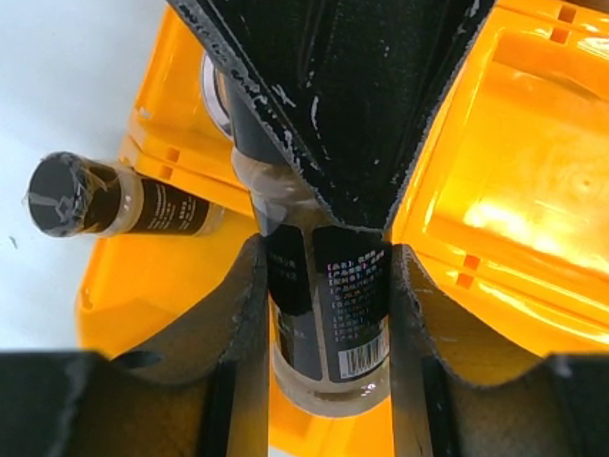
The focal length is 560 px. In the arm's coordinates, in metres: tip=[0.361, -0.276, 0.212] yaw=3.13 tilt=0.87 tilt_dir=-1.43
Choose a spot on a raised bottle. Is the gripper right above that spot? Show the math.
Raised bottle: at (331, 302)
Where the gripper would land: (335, 257)
Gap right in the image ≈ 0.001 m
Gap up in the image ≈ -0.009 m
Image right, in the arm's axes = (cos(yaw), sin(yaw)) = (cos(3.13), sin(3.13)) = (-1.000, 0.012)
Image up, in the arm's axes = (-sin(yaw), cos(yaw)) = (-0.012, -1.000)
Move = gap right * image right + gap up * image up = 0.001 * (-1.000, 0.012) + (-0.009) * (-0.012, -1.000) = (-0.001, 0.009) m
Goal = tip + move = (0.361, -0.276) + (-0.001, 0.009) = (0.360, -0.267) m
Length of the move = sqrt((-0.001)^2 + 0.009^2) = 0.009 m
Lined up (within 0.02 m)? 0.009 < 0.02, so yes
